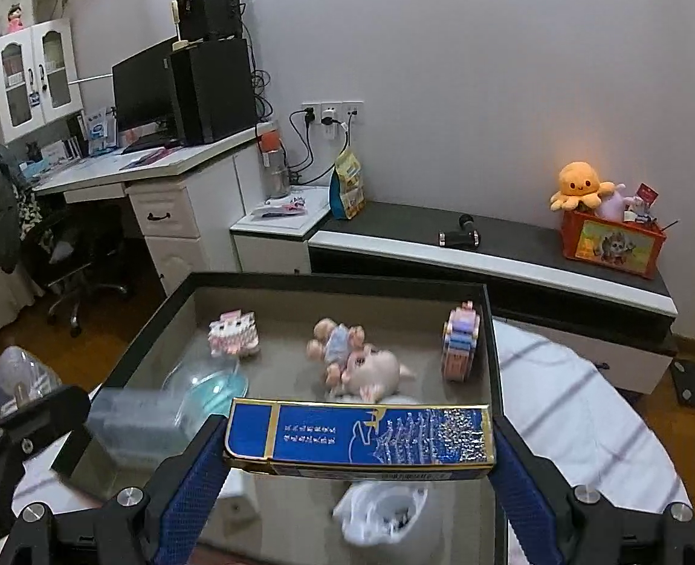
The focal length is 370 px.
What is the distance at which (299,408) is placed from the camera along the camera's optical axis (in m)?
0.104

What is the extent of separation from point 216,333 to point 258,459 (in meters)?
0.234

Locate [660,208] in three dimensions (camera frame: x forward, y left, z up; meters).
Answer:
(0.938, -1.075, 0.296)

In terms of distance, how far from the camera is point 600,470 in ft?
0.630

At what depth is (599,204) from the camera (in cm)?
89.1

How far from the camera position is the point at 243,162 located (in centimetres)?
125.1

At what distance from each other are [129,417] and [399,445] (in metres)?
0.198

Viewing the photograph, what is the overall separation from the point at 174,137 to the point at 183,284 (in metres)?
1.274

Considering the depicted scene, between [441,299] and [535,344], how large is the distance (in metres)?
0.102

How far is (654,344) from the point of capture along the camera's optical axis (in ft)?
2.667

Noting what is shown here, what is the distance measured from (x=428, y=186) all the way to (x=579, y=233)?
0.559m

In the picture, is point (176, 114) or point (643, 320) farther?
point (176, 114)

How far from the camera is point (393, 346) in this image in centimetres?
31.7

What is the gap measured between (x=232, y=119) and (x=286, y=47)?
34.6cm

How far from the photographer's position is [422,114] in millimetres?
1160

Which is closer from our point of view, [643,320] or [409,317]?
[409,317]

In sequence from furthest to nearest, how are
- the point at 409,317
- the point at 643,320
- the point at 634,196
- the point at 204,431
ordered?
the point at 634,196, the point at 643,320, the point at 409,317, the point at 204,431

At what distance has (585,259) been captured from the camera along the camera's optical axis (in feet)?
3.204

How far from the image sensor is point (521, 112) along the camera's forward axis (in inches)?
40.21

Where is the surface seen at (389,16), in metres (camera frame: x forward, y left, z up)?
(1.000, -0.130, 0.889)

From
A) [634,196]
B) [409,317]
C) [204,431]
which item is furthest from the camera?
[634,196]

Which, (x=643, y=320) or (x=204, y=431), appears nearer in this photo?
(x=204, y=431)

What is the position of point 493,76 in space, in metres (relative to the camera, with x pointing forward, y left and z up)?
(0.993, -0.453, 0.668)
